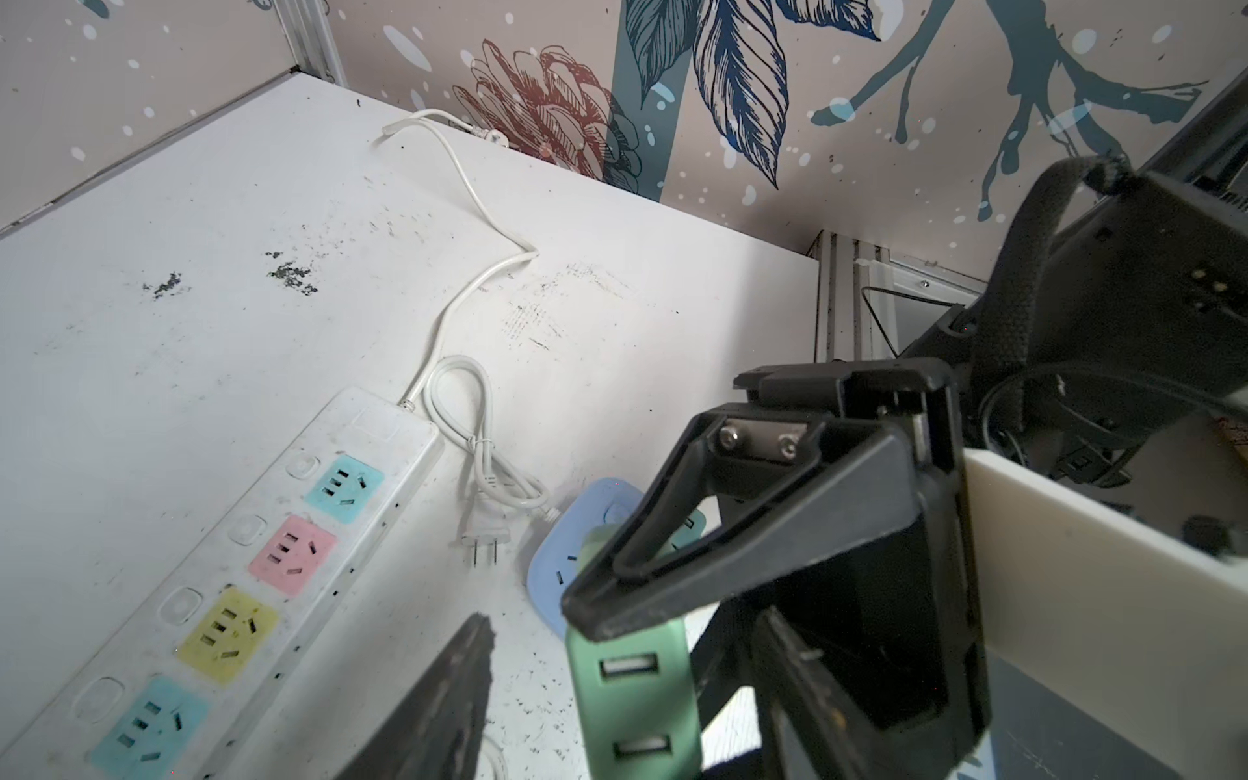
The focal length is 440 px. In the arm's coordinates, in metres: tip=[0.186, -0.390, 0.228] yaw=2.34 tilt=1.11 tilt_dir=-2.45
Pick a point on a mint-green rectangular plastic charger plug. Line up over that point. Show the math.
Mint-green rectangular plastic charger plug: at (634, 709)
Where the gripper would land: (617, 634)
Error right in the image ~ 0.004 m
Error up in the image ~ -0.011 m
Image right, in the arm's axes = (cos(yaw), sin(yaw)) = (cos(2.34), sin(2.34)) = (-0.696, 0.718)
Image up, in the arm's axes = (-sin(yaw), cos(yaw)) = (-0.718, -0.696)
Move = error right * image right + error up * image up = 0.004 * (-0.696, 0.718) + (-0.011) * (-0.718, -0.696) = (0.005, 0.011) m
New position = tip + move = (0.186, -0.390) + (0.005, 0.011) = (0.191, -0.379) m
Distance to move = sqrt(0.005**2 + 0.011**2) = 0.012 m
Already lined up (within 0.02 m)? 0.012 < 0.02, so yes
